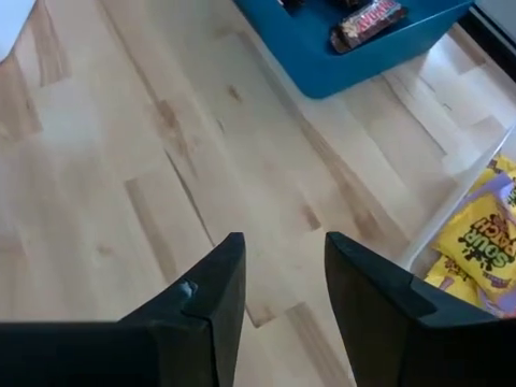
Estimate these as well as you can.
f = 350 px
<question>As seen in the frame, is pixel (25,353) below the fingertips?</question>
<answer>yes</answer>
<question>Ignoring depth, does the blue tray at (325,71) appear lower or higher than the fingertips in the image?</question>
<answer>higher</answer>
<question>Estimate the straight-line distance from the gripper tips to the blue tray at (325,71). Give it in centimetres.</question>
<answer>approx. 22.5 cm</answer>
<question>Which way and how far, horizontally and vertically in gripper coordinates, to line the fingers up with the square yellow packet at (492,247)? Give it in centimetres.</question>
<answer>right: 15.3 cm, then down: 6.8 cm</answer>
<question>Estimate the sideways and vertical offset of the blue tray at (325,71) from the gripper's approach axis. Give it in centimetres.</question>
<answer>right: 4.3 cm, then up: 4.6 cm</answer>
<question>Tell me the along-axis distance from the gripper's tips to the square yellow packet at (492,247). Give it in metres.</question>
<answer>approx. 0.121 m</answer>
